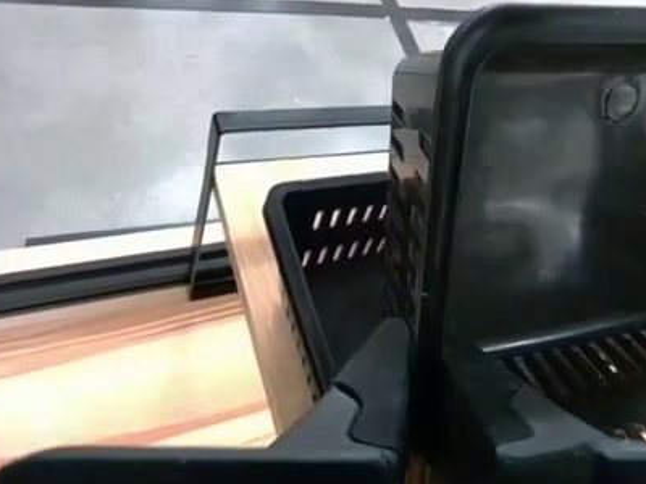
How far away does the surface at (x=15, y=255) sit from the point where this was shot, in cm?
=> 35 cm
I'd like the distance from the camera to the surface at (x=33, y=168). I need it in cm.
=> 136 cm
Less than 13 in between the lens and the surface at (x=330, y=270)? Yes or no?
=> yes
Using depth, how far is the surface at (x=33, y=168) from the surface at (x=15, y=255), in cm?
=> 115 cm
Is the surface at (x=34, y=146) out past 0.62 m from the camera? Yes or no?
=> yes
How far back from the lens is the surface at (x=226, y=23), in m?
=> 1.77 m
